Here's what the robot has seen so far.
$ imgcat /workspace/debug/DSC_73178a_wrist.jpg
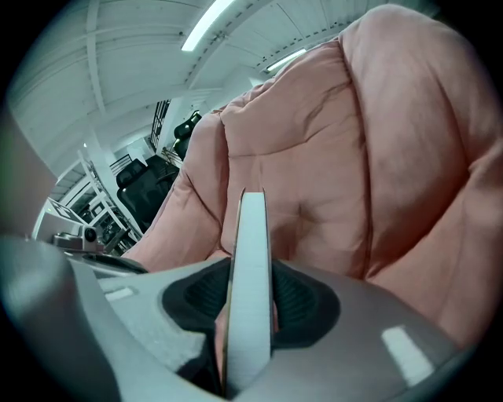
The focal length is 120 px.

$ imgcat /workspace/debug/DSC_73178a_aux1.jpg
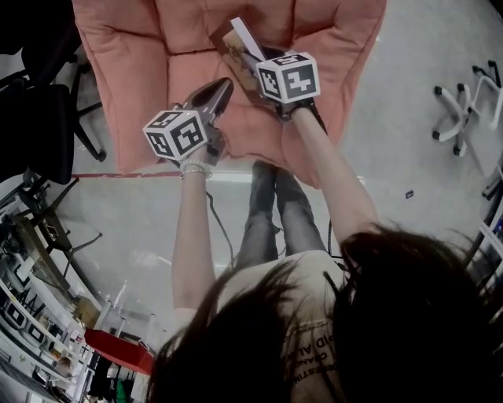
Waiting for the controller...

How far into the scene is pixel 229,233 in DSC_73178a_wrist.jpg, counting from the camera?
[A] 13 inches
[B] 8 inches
A
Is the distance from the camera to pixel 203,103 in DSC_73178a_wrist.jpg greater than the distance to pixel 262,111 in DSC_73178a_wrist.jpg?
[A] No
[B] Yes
B
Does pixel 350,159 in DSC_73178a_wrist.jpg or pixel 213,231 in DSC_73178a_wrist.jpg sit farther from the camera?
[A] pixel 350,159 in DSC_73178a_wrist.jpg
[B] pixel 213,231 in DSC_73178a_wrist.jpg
B
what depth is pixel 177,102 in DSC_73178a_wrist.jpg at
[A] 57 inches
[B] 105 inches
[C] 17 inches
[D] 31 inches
B
